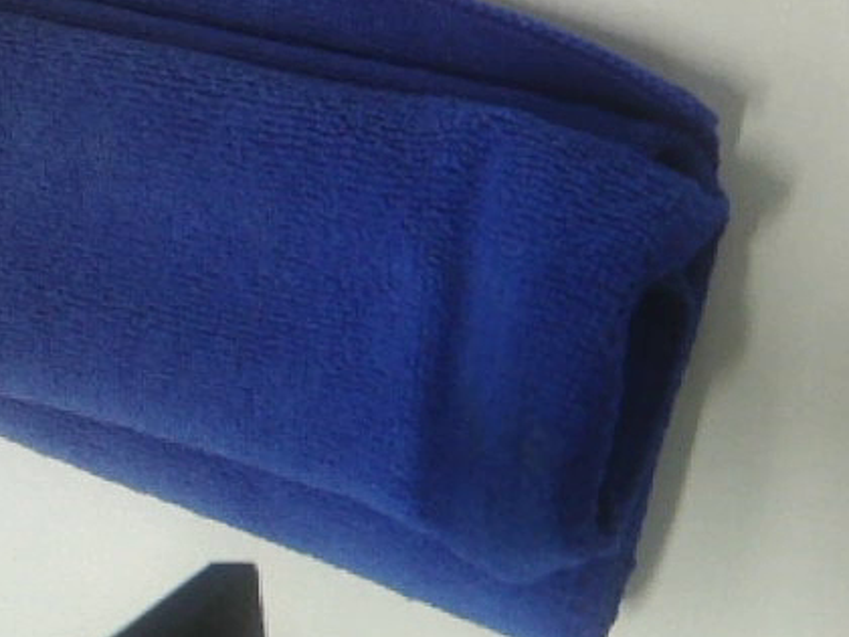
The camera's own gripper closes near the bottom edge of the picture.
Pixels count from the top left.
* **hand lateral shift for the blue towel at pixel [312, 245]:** 0.037 meters to the left
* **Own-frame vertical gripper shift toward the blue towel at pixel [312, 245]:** Up
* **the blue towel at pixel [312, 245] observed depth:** 0.151 meters
